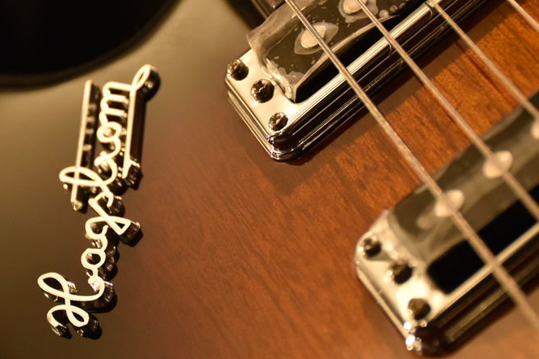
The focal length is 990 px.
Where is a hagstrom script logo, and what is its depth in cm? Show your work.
Pixel: (101, 196)
Endpoints: (69, 335), (144, 64)
Span in pixels = sqrt((144 - 69)**2 + (335 - 64)**2) = 281 px
Real span ~ 5.3 cm
Depth = focal length * real span / span in pixels = 990 * 5.3 / 281 = 18.7 cm
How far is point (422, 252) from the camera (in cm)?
15.1
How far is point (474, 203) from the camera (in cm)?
15.0
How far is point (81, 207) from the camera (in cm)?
18.7
